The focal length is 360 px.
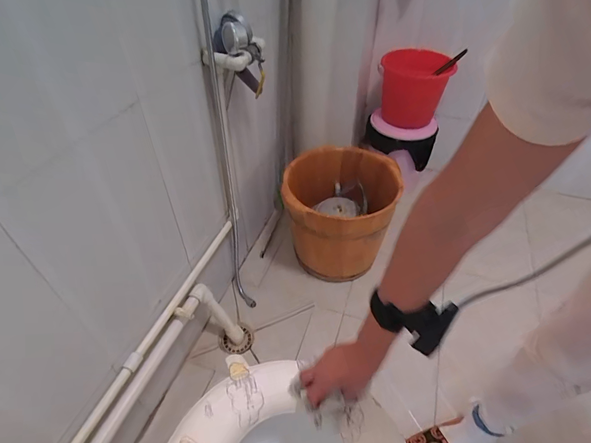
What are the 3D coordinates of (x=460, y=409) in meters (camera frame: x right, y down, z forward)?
(0.430, 0.490, 0.943)

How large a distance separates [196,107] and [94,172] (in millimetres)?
278

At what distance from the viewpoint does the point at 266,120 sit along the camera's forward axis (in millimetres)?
1462

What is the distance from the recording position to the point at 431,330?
44.4 centimetres

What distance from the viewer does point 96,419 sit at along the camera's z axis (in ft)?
2.332

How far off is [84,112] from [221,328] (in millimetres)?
702

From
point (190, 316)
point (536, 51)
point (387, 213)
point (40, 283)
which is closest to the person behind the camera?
point (536, 51)

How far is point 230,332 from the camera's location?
1.080 m

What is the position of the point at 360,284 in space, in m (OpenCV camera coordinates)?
(0.215, 0.210, 1.202)

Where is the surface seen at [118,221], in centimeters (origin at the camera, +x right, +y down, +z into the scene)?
(-41.6, 0.1, 85.4)

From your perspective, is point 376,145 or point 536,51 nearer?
point 536,51

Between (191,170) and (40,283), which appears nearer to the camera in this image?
(40,283)

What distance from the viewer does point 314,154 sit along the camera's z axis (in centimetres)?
115.1

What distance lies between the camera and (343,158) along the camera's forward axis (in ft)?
3.841

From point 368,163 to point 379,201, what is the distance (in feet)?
0.548

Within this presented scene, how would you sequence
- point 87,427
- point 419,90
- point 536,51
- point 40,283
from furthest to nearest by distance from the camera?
point 419,90, point 87,427, point 40,283, point 536,51

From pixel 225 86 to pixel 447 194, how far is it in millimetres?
648

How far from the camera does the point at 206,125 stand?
3.018ft

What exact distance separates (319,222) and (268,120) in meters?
0.673

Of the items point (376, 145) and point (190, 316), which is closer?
point (190, 316)

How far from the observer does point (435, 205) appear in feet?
1.175

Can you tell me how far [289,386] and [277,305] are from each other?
1.863ft

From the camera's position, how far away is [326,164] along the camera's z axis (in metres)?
1.199
